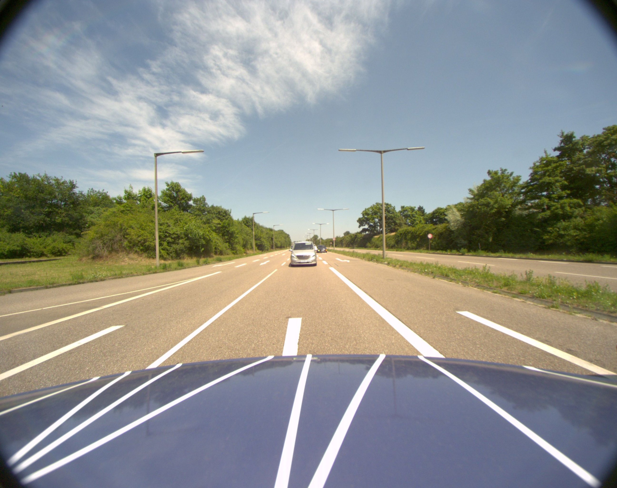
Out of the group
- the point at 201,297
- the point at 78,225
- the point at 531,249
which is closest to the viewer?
the point at 201,297

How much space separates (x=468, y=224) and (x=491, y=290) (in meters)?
23.7

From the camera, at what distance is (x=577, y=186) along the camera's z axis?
17.9 metres

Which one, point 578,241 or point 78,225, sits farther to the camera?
point 78,225

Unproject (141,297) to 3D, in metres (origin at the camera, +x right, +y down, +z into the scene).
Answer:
(-6.09, 1.85, 7.87)

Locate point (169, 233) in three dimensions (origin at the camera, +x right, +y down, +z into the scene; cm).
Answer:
(-1466, -130, 2272)

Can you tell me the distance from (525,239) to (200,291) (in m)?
26.8

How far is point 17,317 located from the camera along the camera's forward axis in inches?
231

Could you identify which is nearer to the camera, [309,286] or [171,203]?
[309,286]

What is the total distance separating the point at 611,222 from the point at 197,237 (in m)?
35.3

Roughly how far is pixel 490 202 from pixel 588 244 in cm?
732

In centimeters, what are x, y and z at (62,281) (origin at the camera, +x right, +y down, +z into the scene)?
(-1276, 178, 1118)

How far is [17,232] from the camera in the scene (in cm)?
3336

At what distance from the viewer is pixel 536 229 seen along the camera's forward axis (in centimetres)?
1911

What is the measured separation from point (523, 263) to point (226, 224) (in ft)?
117

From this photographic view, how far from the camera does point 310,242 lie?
1758 centimetres

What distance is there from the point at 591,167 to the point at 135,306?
31.2 metres

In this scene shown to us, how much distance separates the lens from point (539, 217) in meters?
18.7

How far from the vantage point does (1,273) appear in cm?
1435

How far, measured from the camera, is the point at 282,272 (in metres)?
13.3

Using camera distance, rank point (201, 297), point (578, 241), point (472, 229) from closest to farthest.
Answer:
point (201, 297), point (578, 241), point (472, 229)

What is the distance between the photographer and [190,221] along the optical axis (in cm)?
2502

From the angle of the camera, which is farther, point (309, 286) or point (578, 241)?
point (578, 241)
